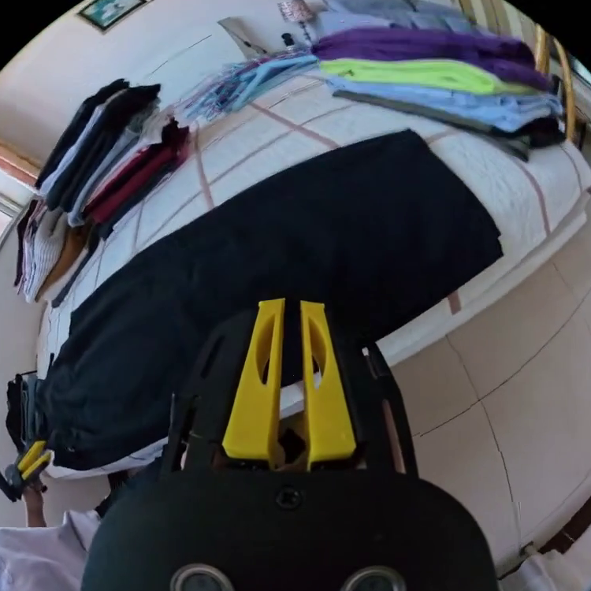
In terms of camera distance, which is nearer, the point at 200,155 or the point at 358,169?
the point at 358,169

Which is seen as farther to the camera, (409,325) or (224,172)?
(224,172)

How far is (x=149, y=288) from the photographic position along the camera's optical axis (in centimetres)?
27.4

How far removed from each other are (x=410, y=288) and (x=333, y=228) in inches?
3.61

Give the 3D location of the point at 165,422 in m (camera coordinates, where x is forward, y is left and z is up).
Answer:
(0.221, 0.169, -0.156)

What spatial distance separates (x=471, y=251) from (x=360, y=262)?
107 millimetres

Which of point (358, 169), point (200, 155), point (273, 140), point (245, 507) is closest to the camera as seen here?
point (245, 507)

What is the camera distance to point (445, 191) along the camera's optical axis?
179mm

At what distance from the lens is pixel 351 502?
1.41 inches

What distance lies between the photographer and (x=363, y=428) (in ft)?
0.193

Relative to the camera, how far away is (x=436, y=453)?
1.625 ft

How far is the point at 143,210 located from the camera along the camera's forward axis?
0.441 meters

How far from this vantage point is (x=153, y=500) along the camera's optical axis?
3.2 centimetres

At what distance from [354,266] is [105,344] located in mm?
391

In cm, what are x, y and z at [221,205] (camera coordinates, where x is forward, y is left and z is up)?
(28.7, 10.1, 12.7)

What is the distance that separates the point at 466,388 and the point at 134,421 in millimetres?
859

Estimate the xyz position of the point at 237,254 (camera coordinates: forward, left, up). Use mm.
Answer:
(239, 63, 47)

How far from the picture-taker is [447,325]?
0.213 metres

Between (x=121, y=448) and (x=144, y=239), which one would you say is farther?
(x=144, y=239)

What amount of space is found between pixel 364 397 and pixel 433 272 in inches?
6.16

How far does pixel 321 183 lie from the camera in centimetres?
23.5

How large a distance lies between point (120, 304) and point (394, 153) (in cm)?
43.2

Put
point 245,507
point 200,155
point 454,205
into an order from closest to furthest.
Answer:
1. point 245,507
2. point 454,205
3. point 200,155
